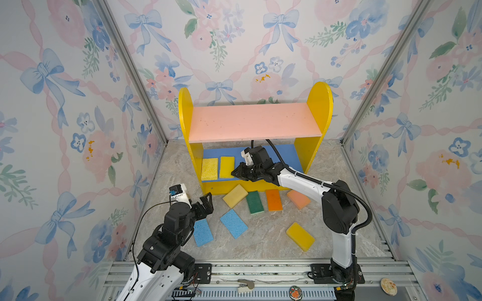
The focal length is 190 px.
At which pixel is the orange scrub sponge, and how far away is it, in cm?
(274, 198), 96.2 cm
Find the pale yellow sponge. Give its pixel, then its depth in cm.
(238, 193), 96.1 cm
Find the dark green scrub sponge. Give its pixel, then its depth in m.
(253, 199), 0.946 m
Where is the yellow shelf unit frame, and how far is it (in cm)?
(307, 147), 75.2 cm
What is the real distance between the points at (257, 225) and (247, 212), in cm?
7.9
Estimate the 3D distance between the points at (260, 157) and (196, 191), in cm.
46.2
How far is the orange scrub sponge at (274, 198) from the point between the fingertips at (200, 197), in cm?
40.2
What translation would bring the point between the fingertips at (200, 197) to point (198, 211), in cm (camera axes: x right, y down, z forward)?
1.8, 2.9, -10.1
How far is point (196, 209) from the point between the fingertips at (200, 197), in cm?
10.7
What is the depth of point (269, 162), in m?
0.730
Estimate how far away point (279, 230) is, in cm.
87.0
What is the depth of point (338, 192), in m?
0.566
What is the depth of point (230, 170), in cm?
87.6
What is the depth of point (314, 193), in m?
0.557
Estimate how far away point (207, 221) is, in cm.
89.3
